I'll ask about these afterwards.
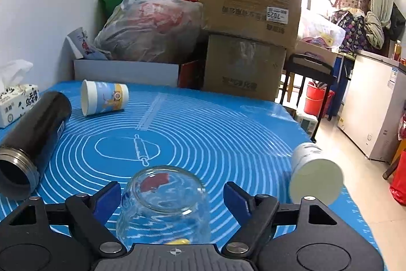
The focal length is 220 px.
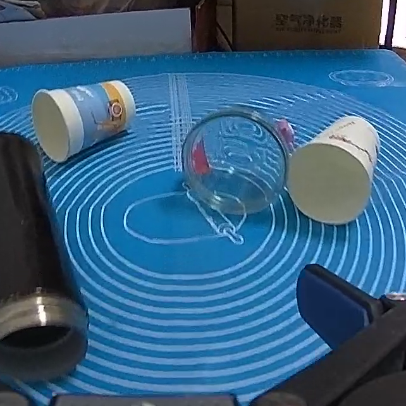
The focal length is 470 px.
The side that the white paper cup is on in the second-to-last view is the left.
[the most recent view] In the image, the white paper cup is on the left.
